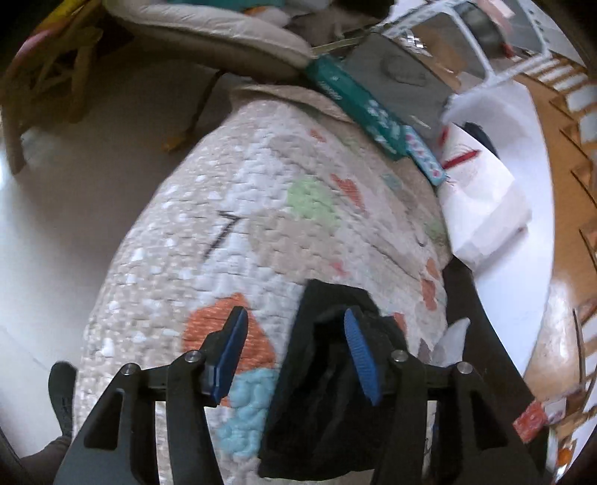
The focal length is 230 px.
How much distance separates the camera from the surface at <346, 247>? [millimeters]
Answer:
321 mm
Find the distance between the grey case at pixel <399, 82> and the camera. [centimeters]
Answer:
55.1 cm
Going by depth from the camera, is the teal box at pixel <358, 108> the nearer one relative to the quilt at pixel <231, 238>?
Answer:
no
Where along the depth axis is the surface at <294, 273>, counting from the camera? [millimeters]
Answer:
237 mm
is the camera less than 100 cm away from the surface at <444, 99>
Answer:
yes
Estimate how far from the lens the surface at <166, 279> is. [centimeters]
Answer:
17.1 cm
